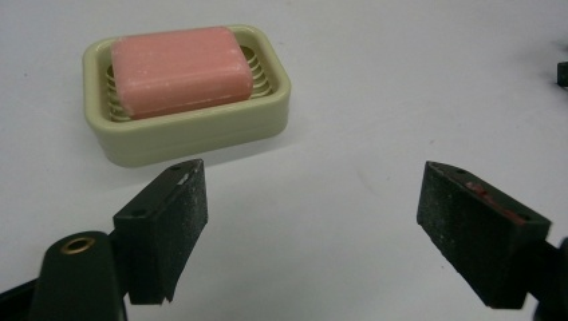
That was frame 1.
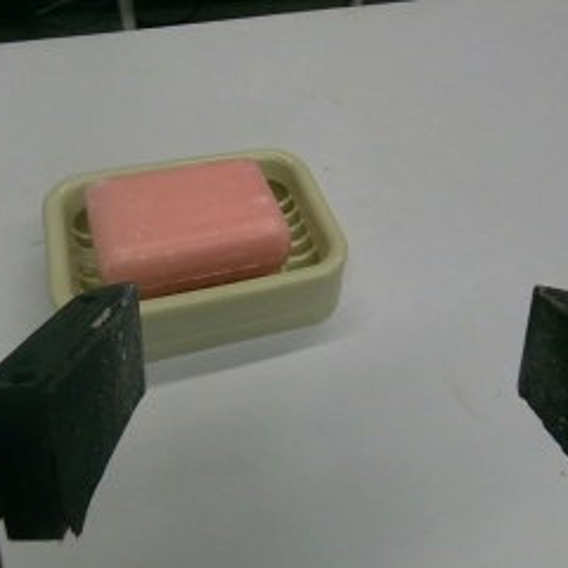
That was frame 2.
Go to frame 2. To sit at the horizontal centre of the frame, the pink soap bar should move right.
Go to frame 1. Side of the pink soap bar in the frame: left.
